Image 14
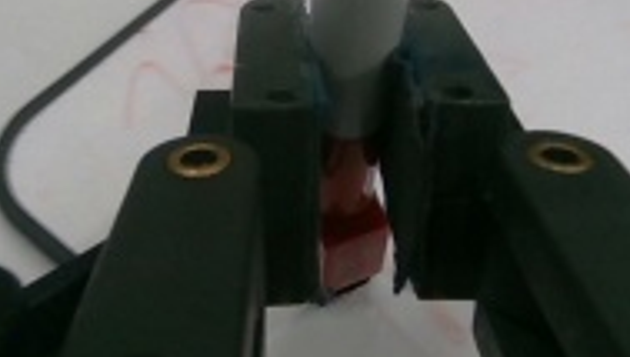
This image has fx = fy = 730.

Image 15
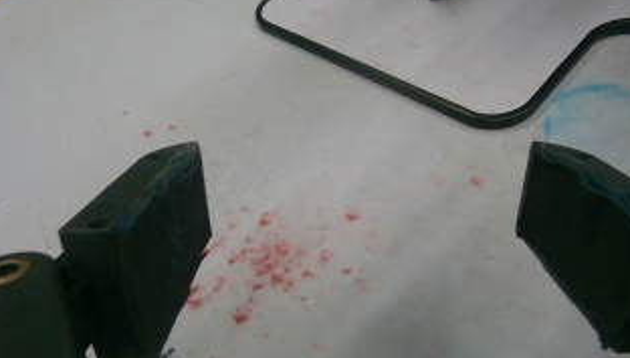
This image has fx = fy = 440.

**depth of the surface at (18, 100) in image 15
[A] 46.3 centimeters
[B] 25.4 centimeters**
B

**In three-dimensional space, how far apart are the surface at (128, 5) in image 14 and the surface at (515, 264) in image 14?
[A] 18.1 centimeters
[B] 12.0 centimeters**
B

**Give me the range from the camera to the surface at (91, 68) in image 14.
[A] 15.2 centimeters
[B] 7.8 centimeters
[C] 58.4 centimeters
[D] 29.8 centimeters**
A

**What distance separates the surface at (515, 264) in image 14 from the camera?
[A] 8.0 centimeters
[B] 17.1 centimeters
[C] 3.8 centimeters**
A

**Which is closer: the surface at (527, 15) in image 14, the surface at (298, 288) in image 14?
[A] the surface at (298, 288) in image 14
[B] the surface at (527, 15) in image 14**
A

